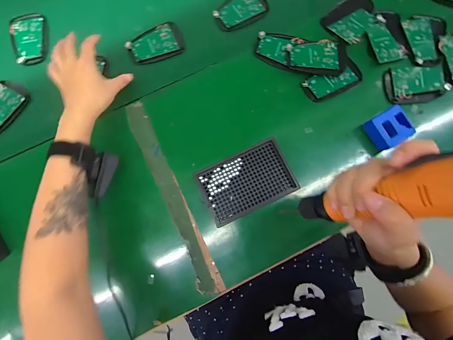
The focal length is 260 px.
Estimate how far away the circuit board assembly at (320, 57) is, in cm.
44.1
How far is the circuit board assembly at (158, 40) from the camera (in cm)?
47.2
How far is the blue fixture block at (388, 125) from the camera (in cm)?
40.9
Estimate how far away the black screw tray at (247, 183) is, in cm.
40.8
